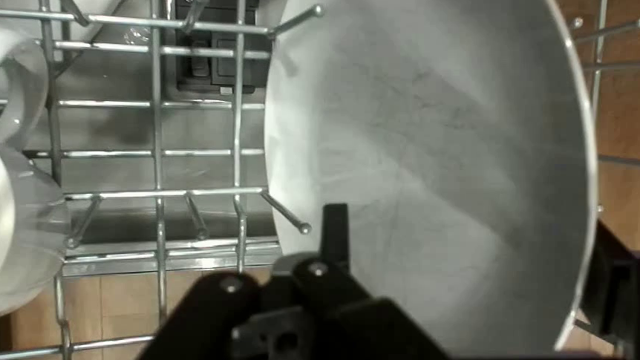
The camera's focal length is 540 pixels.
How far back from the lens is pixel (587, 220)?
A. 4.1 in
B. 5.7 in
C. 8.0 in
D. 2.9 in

B

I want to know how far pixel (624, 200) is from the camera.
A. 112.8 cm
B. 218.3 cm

A

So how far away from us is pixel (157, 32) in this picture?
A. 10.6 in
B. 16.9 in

A

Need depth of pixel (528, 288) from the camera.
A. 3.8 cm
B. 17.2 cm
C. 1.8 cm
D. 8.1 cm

B

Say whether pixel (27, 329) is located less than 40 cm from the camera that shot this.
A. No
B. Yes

A

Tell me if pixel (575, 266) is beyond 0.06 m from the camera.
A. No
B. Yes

B

